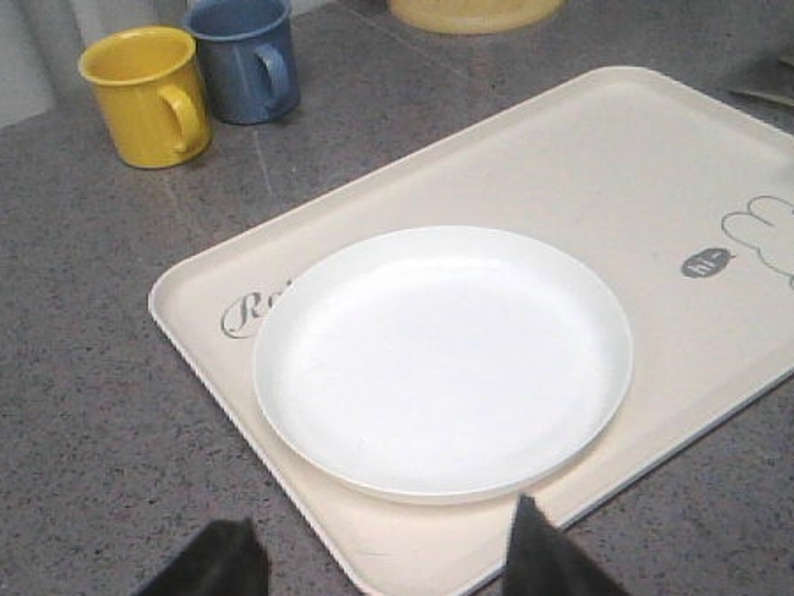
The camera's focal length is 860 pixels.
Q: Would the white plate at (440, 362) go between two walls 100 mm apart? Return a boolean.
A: False
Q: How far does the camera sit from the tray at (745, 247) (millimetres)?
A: 475 mm
